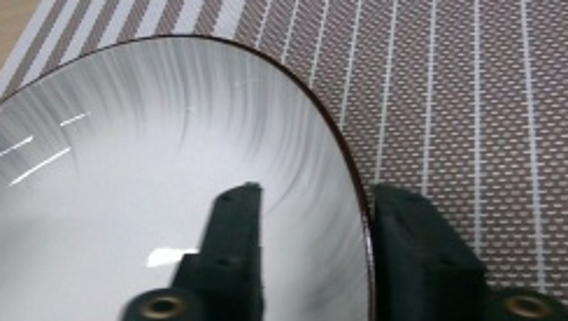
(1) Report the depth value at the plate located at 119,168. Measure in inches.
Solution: 6.9 inches.
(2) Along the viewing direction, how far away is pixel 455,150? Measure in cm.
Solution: 13.5 centimetres.
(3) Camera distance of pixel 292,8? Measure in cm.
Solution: 19.8 centimetres.
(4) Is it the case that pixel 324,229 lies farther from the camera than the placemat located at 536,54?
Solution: No.
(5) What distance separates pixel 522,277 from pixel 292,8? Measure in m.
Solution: 0.131 metres.
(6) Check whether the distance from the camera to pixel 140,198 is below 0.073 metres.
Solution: No.
